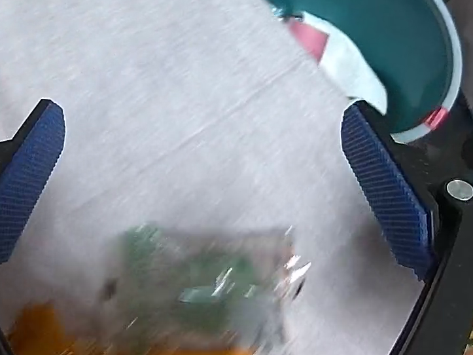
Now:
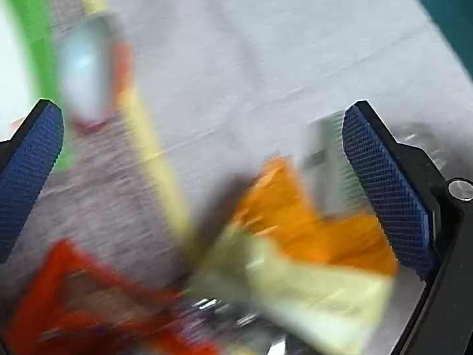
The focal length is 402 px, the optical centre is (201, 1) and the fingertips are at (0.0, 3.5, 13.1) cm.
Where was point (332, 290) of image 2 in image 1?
out of view
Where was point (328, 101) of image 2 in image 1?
[136, 205]
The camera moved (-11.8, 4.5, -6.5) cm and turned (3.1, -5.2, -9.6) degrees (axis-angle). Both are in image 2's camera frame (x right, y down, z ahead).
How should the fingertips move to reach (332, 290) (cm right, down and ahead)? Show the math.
In image 1: out of view, so can't triangulate
Estimated depth ≈ 13.5 cm
Right of the camera ≈ 5.7 cm
Down from the camera ≈ 12.6 cm
From the fingertips = (right, down, depth) − fingertips = (5.7, 12.6, 13.5) − (0.0, 3.5, 13.1) = (5.7, 9.1, 0.4) cm
Would closing now pinch that exact spot? no
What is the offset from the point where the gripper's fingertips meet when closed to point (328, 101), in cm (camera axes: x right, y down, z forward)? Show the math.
In image 1: (136, 205)
Lens distortion: too large to triangulate
Estimated depth ≈ 25.0 cm
Right of the camera ≈ 8.4 cm
Down from the camera ≈ 6.6 cm
From the fingertips = (right, down, depth) − fingertips = (8.4, 6.6, 25.0) − (0.0, 3.5, 13.1) = (8.4, 3.1, 11.9) cm
Would closing now pinch that exact spot? no
